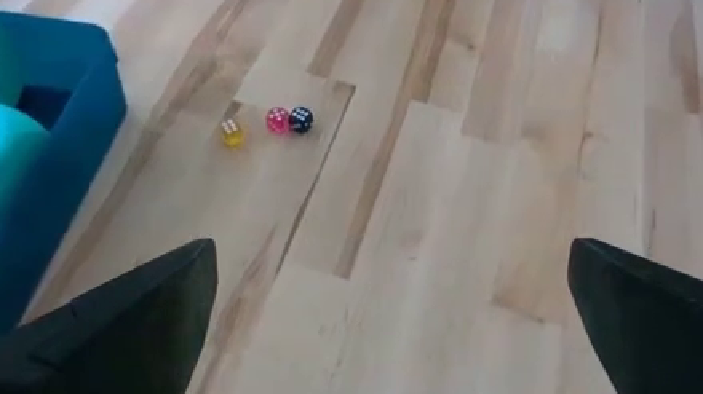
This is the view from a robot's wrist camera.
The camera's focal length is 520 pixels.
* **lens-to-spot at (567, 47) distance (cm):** 43.7
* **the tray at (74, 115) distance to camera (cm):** 31.6
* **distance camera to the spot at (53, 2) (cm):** 44.9
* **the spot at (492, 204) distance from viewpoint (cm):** 35.6
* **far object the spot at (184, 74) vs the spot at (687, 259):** spot at (184, 74)
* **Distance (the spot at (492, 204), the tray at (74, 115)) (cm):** 27.7
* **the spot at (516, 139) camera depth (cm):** 38.6
